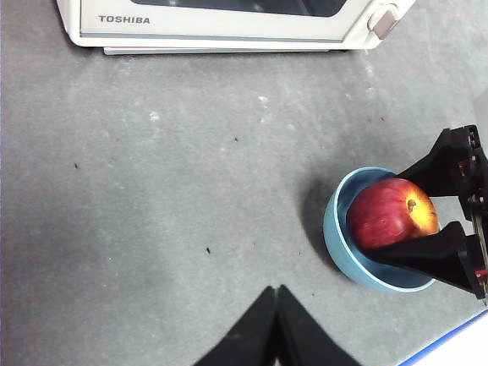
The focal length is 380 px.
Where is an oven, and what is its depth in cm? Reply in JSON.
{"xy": [228, 22], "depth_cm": 37.2}
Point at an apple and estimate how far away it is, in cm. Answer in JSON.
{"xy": [389, 211], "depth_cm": 33.1}
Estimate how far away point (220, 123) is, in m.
0.390
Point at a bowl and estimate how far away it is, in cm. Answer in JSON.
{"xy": [339, 245], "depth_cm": 33.6}
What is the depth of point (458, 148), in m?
0.328
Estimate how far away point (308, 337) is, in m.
0.086
